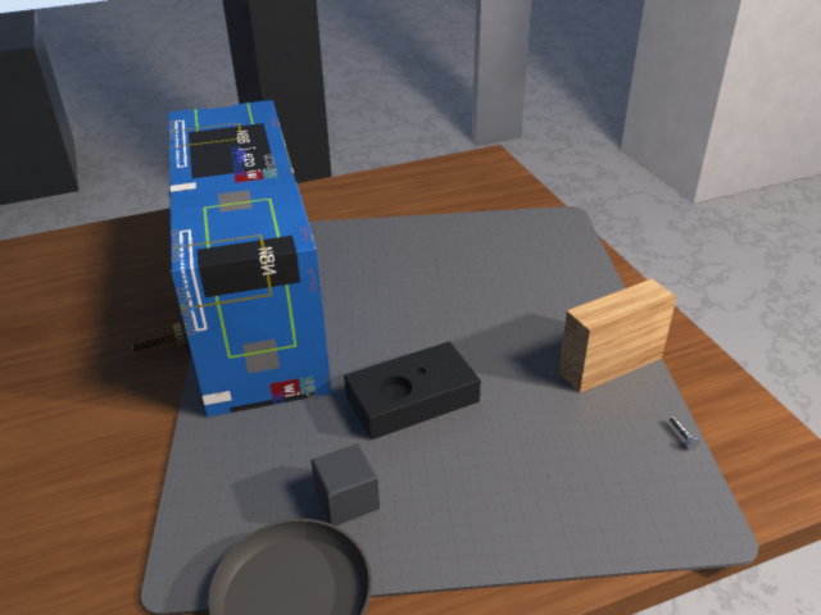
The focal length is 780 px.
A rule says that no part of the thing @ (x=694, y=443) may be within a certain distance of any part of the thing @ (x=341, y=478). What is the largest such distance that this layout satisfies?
21 centimetres.

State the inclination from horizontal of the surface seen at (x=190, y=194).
0 deg.

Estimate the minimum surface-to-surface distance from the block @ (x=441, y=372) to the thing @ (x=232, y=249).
1 centimetre.

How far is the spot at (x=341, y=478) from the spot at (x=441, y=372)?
12 centimetres.

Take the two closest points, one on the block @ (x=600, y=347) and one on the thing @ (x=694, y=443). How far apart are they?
5 centimetres.

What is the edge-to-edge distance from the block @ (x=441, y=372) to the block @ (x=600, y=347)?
7 centimetres.

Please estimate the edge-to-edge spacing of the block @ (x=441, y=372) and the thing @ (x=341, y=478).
3 centimetres.

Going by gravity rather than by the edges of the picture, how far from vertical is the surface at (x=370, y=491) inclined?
0 deg.

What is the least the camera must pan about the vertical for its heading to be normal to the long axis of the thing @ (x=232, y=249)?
76 deg.

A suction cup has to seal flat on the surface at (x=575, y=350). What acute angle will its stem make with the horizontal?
0 deg.

